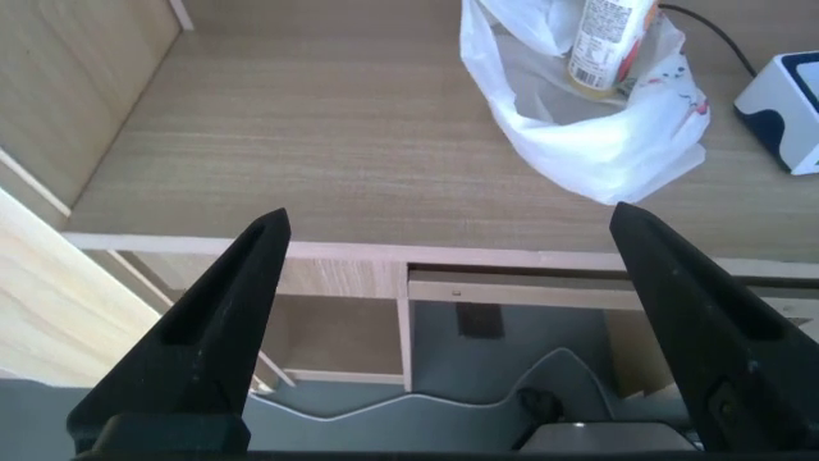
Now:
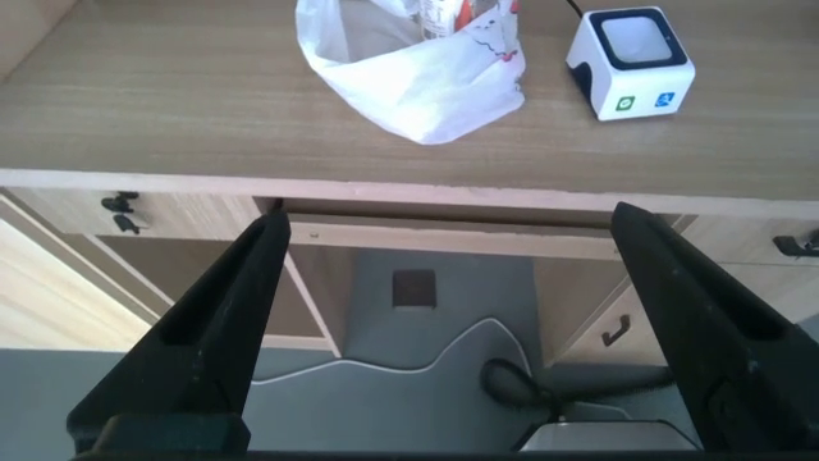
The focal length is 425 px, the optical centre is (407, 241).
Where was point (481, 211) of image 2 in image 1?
hidden
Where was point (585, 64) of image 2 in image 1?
[771, 112]
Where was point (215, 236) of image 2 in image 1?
[342, 293]
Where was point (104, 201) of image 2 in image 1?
hidden
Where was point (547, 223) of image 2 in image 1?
hidden
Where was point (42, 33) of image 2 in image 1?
[151, 72]
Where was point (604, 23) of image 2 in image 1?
[799, 67]
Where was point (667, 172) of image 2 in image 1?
out of view
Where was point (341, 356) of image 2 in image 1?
[411, 390]
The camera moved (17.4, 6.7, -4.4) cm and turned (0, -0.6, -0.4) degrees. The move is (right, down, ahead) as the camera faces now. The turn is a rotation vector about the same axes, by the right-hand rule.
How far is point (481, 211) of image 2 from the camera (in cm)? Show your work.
In image 1: hidden, so can't triangulate
Depth ≈ 49.1 cm
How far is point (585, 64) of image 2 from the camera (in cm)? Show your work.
In image 1: (771, 112)
Lens distortion: small
Without the rotation = (771, 112) rotated by (0, 0.6, 0.4) degrees = (780, 113)
Shift in x = 780 - 585 = 195 px
Pixels from centre = 780 - 407 = 373 px
Depth = (focal length * move right - pixels from centre * move ahead) / shift = (425 * 17.4 - 373 * (-4.4)) / 195 = (7395 - (-1641.2)) / 195 = 9036.2 / 195 = 46.3 cm
